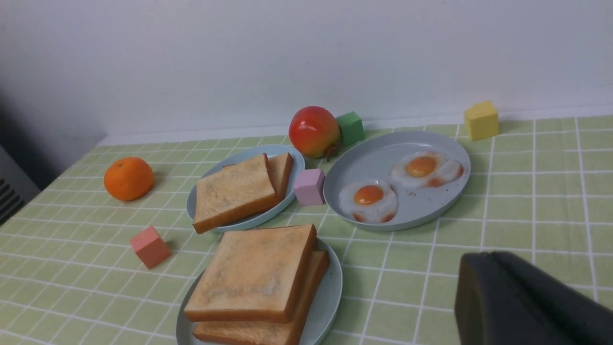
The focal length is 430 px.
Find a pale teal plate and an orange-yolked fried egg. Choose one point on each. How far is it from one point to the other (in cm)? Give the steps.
Pale teal plate: pixel (273, 150), depth ≈ 69.0 cm
Orange-yolked fried egg: pixel (367, 197), depth ≈ 54.6 cm
Offset in the image plane ≈ 14.9 cm
Depth offset = 69.0 − 54.6 = 14.4 cm
Total distance = √(offset in the image plane² + depth offset²) = √(14.9² + 14.4²) = 20.7 cm
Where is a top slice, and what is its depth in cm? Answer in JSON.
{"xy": [250, 284], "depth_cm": 44.3}
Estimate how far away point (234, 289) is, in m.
0.444
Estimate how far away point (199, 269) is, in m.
0.551
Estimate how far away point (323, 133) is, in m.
0.619
